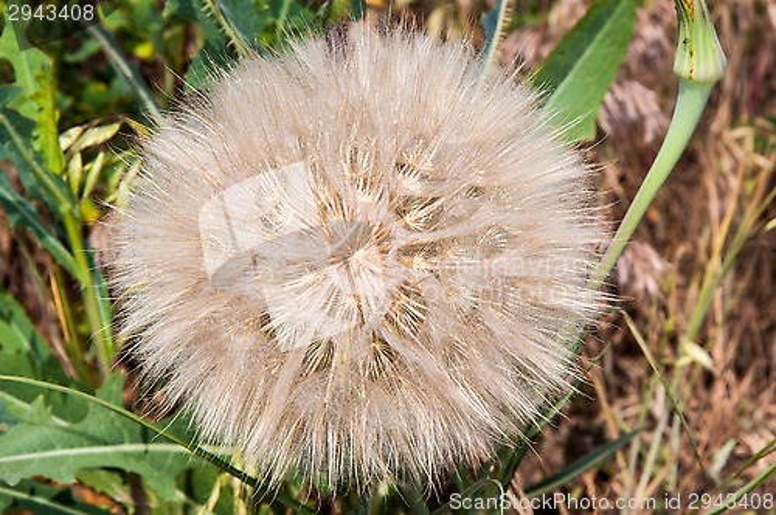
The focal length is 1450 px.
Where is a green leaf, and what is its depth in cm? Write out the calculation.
Position in the image: (579, 466)
Opposite edges: (526, 495), (637, 433)
Apparent size = √((637 - 526)² + (495 - 433)²) = 127 px
Actual size ≈ 2.7 cm
Distance = focal length × actual size / apparent size = 1450 × 2.7 / 127 = 30.8 cm
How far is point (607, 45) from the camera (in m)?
0.33
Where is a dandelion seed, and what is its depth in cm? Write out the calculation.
Position in the image: (357, 262)
Opposite edges: (115, 276), (599, 239)
Apparent size = √((599 - 115)² + (276 - 239)²) = 485 px
Actual size ≈ 8.6 cm
Distance = focal length × actual size / apparent size = 1450 × 8.6 / 485 = 25.7 cm
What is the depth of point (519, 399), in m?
0.26
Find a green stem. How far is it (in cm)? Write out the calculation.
Position in the image: (658, 169)
Opposite edges: (596, 287), (703, 82)
Apparent size = √((703 - 596)² + (287 - 82)²) = 231 px
Actual size ≈ 4.2 cm
Distance = focal length × actual size / apparent size = 1450 × 4.2 / 231 = 26.4 cm
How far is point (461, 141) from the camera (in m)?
0.26
